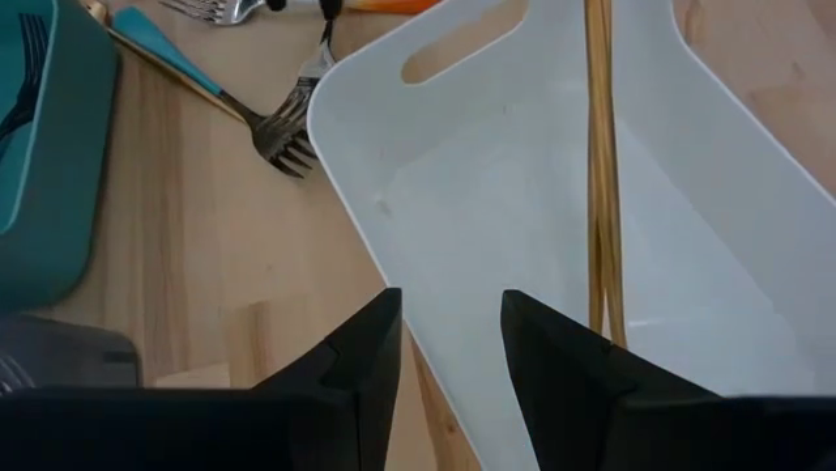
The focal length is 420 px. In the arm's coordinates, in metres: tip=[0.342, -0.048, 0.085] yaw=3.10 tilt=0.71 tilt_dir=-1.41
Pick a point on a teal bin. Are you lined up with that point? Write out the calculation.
Teal bin: at (54, 151)
Going straight down, the gripper lands at: (477, 346)
Offset right in the image ≈ -0.204 m
Offset up in the image ≈ 0.095 m
Image right, in the arm's axes = (cos(yaw), sin(yaw)) = (cos(3.10), sin(3.10)) = (-0.999, 0.042)
Image up, in the arm's axes = (-sin(yaw), cos(yaw)) = (-0.042, -0.999)
Move = offset right × image right + offset up × image up = -0.204 × (-0.999, 0.042) + 0.095 × (-0.042, -0.999) = (0.200, -0.103) m
Target = tip + move = (0.342, -0.048) + (0.200, -0.103) = (0.542, -0.151) m
Length of the move = √(0.200² + (-0.103)²) = 0.225 m
Lined up (within 0.02 m)? 0.225 ≥ 0.02, so no
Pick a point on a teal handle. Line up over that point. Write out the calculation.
Teal handle: at (132, 25)
Going straight down, the gripper lands at: (477, 346)
Offset right in the image ≈ -0.211 m
Offset up in the image ≈ 0.204 m
Image right, in the arm's axes = (cos(yaw), sin(yaw)) = (cos(3.10), sin(3.10)) = (-0.999, 0.042)
Image up, in the arm's axes = (-sin(yaw), cos(yaw)) = (-0.042, -0.999)
Move = offset right × image right + offset up × image up = -0.211 × (-0.999, 0.042) + 0.204 × (-0.042, -0.999) = (0.202, -0.213) m
Target = tip + move = (0.342, -0.048) + (0.202, -0.213) = (0.544, -0.261) m
Length of the move = √(0.202² + (-0.213)²) = 0.294 m
Lined up to begin with (within 0.02 m)? 0.294 ≥ 0.02, so no
